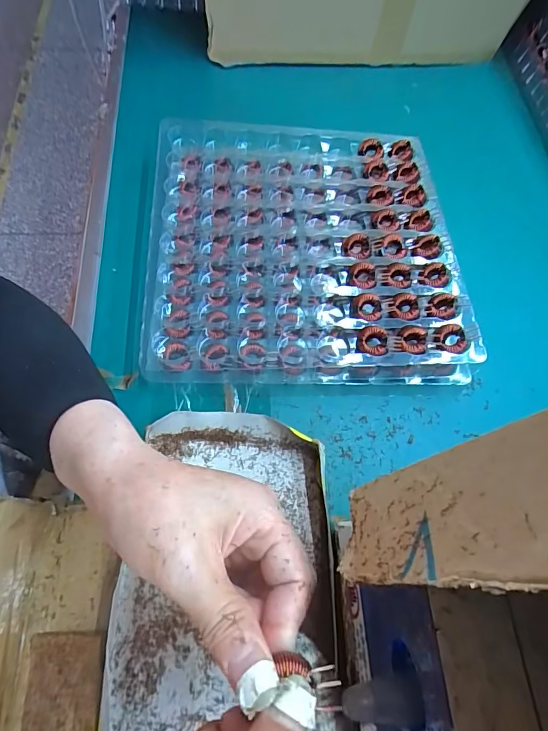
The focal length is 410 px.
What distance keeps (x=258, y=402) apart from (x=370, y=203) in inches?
9.26

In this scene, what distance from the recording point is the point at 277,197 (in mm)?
424

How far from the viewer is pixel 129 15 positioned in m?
0.61

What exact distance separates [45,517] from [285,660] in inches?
8.30

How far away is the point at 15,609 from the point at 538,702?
280 millimetres

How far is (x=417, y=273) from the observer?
1.235ft

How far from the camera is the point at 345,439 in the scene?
0.35 meters

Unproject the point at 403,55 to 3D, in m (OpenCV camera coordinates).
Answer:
(0.200, -0.481, 0.633)

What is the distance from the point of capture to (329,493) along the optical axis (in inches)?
13.19

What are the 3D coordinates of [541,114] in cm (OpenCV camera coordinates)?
(37.6, -35.4, 57.5)

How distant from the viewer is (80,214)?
4.405 feet

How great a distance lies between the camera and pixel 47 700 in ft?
0.84

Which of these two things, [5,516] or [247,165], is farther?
[247,165]

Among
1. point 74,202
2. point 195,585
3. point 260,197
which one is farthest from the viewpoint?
point 74,202

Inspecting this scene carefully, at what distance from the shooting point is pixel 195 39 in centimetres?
57.2

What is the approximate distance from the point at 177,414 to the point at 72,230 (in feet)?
4.02

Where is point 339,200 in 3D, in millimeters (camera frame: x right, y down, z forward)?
(68, -171, 423)

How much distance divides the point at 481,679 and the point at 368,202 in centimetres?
39.6

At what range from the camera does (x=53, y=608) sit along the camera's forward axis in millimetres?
277

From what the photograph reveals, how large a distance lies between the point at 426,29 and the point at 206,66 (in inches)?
12.74

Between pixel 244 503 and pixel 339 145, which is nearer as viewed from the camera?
pixel 244 503

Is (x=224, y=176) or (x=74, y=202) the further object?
(x=74, y=202)

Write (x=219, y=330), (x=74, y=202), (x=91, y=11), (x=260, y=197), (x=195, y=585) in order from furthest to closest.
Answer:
(x=74, y=202)
(x=91, y=11)
(x=260, y=197)
(x=219, y=330)
(x=195, y=585)
